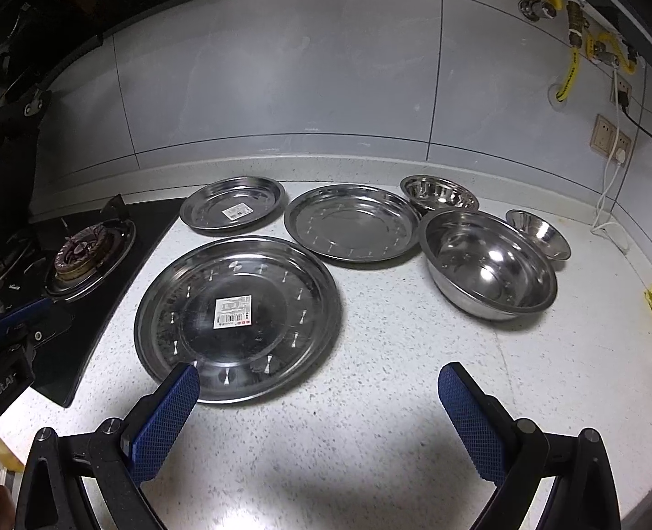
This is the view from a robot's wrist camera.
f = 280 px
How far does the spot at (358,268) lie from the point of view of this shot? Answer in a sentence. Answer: Measured from the camera, the spot at (358,268) is 32.4 cm away.
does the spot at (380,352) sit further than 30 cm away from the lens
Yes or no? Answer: no
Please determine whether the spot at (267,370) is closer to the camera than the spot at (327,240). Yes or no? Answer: yes
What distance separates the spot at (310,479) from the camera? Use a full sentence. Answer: The camera's distance to the spot at (310,479) comes out to 15.7 cm.
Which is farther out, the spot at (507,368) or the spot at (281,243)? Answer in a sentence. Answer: Between the spot at (507,368) and the spot at (281,243), the more distant from the lens is the spot at (281,243).
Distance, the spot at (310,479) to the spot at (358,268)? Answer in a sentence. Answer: The estimated distance from the spot at (358,268) to the spot at (310,479) is 22.8 cm.
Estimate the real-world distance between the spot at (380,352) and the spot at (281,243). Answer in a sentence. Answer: The spot at (380,352) and the spot at (281,243) sit about 17.0 cm from each other.
